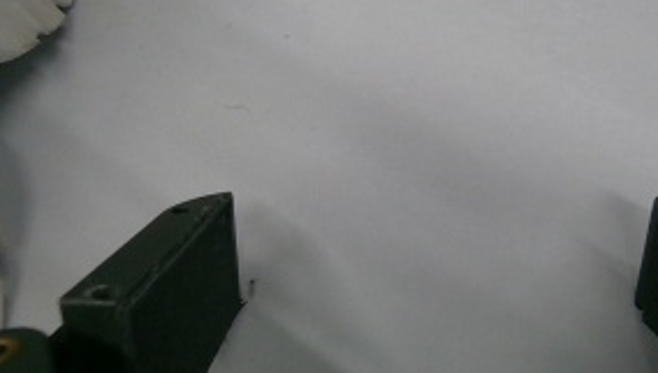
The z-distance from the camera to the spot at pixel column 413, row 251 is 11.0cm.
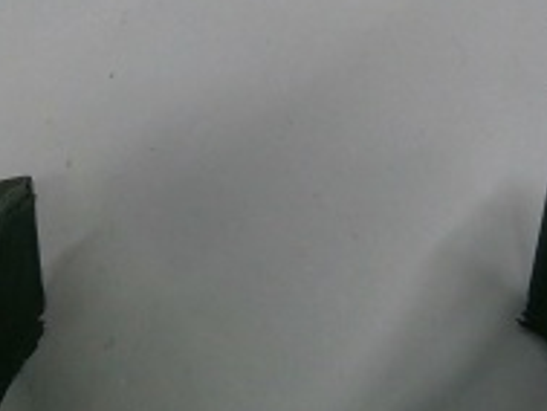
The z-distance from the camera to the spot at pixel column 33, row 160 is 11.6cm.
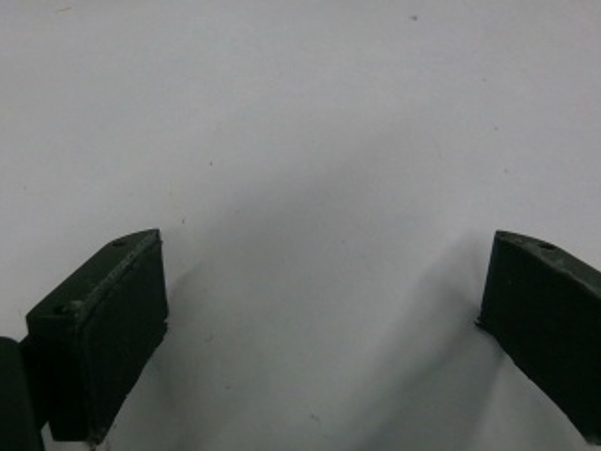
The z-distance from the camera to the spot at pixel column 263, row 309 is 10.6cm.
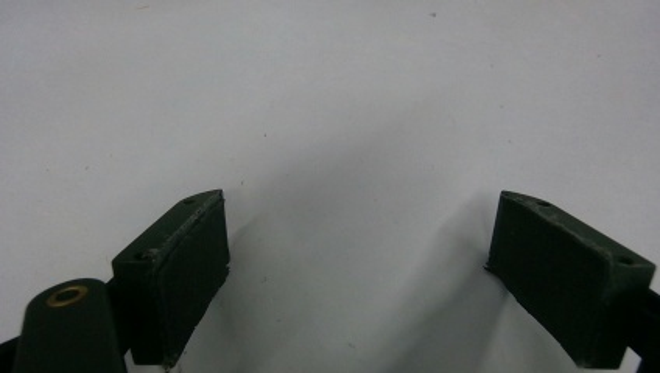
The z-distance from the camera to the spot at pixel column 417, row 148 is 12.5cm.
